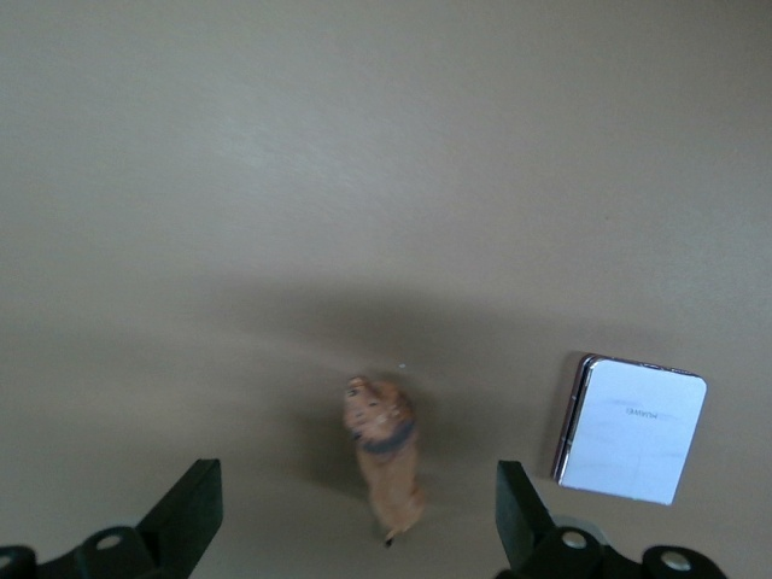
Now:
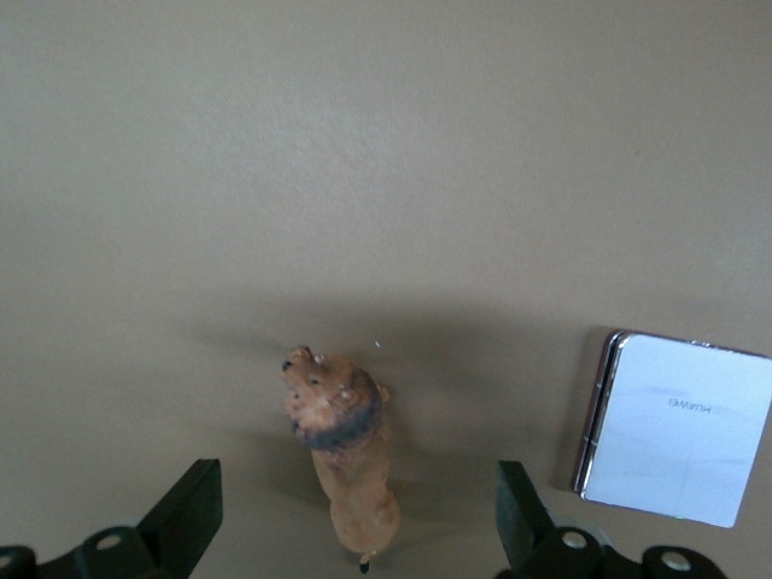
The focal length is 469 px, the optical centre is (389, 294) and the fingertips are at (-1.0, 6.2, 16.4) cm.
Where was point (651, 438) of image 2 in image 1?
[613, 438]
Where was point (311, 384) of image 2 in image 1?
[371, 405]
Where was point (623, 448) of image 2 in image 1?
[591, 445]
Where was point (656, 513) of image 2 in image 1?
[615, 495]
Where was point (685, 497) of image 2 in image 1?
[637, 482]
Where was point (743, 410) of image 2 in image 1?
[680, 416]
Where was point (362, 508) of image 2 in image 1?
[399, 496]
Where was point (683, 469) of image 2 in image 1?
[636, 461]
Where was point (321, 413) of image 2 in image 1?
[380, 427]
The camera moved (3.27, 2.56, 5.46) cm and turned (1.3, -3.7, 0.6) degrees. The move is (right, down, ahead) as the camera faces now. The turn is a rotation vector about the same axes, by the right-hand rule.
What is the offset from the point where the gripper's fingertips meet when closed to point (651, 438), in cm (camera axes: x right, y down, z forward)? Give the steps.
In image 1: (613, 438)
Lens distortion: small, but the point shifts too little to triangulate reliably
Depth by eye: about 22.1 cm
Right of the camera: about 12.5 cm
Down from the camera: about 6.8 cm
From the fingertips = (right, down, depth) - fingertips = (12.5, 6.8, 22.1) - (-1.0, 6.2, 16.4) = (13.5, 0.6, 5.7) cm
Would the fingertips close on that exact spot? no
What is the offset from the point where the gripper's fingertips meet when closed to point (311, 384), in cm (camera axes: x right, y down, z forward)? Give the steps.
In image 1: (371, 405)
Lens distortion: small
Corrected for the turn = (371, 405) rotated by (-1.3, 3.7, -0.6) degrees = (403, 416)
Parallax in x = 403 - 311 = 92 px
Pixels from centre = 403 - 389 = 14 px
Depth = (focal length * move right - pixels from centre * move ahead) / parallax = (469 * 3.27 - 14 * 5.46) / 92 = (1533.63 - 76.44) / 92 = 1457.19 / 92 = 15.8 cm
Right of the camera = (x - centre x) * depth / focal length = (311 - 389) * 15.8 / 469 = -2.6 cm
Down from the camera = (y - centre y) * depth / focal length = (384 - 294) * 15.8 / 469 = 3.0 cm
From the fingertips = (right, down, depth) - fingertips = (-2.6, 3.0, 15.8) - (-1.0, 6.2, 16.4) = (-1.6, -3.2, -0.6) cm
Would the fingertips close on that exact spot? no
